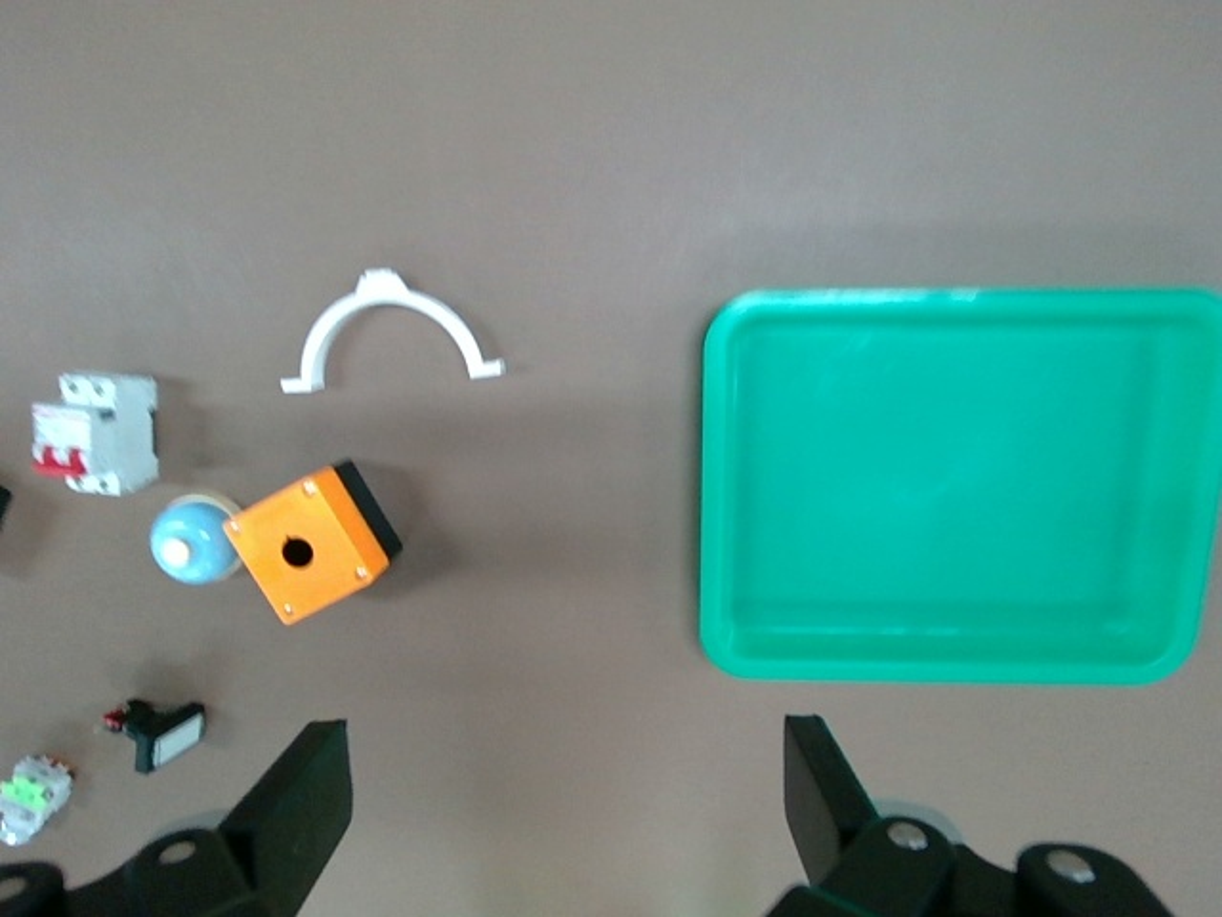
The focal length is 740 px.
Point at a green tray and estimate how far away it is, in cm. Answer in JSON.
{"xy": [961, 482], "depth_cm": 50.5}
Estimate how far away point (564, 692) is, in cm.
55.7
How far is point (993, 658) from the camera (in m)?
0.509
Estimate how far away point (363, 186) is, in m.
0.488
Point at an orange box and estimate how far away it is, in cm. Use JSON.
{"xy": [316, 543], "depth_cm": 47.3}
